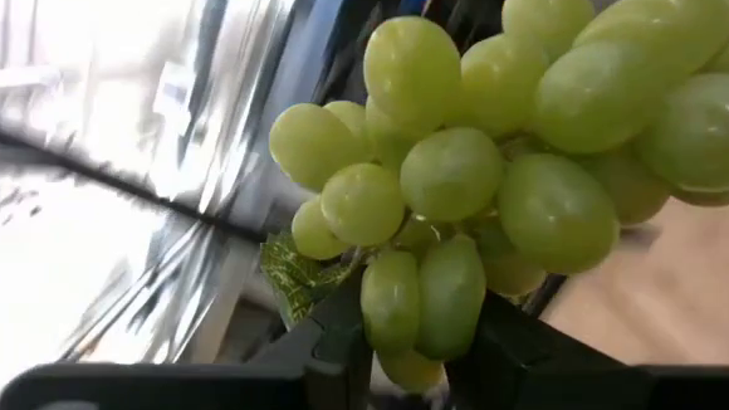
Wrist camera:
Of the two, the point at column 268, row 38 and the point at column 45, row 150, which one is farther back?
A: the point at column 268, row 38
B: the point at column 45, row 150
A
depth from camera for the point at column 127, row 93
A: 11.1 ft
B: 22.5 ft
A
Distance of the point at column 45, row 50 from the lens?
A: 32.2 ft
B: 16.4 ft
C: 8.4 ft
C
